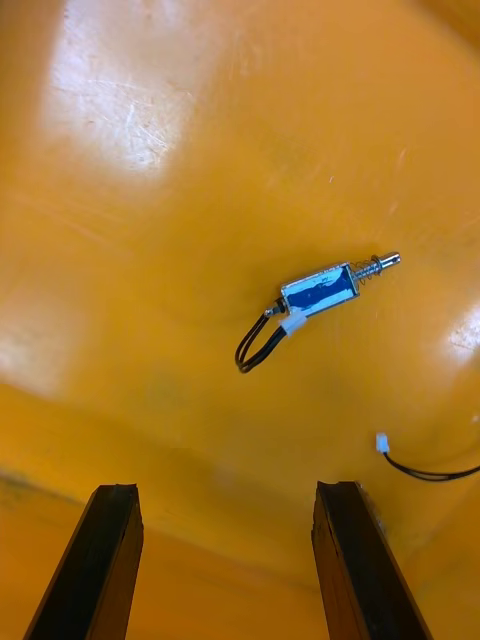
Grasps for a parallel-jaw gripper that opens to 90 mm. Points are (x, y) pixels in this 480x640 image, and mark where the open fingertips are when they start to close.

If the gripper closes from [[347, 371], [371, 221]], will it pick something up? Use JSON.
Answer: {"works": false, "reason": "slips"}

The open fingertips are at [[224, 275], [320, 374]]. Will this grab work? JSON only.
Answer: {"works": false, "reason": "slips"}

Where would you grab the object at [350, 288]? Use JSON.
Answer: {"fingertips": [[269, 256], [329, 328]]}

